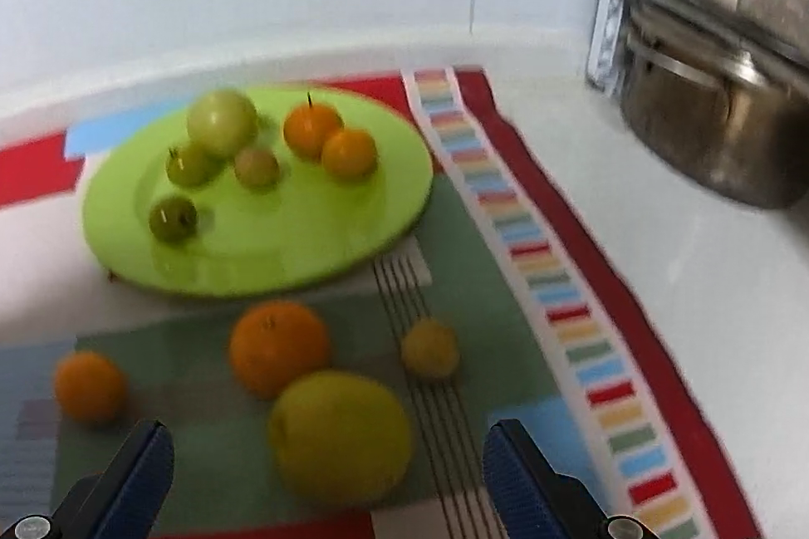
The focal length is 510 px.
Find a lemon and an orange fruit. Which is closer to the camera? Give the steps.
Lemon: at (341, 434), depth ≈ 15.8 cm
Orange fruit: at (281, 341), depth ≈ 20.0 cm
Comparison: 15.8 < 20.0
Answer: lemon
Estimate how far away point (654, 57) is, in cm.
26.9
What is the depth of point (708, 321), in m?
0.23
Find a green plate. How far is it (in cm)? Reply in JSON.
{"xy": [290, 236], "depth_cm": 28.4}
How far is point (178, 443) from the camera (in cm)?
20.3
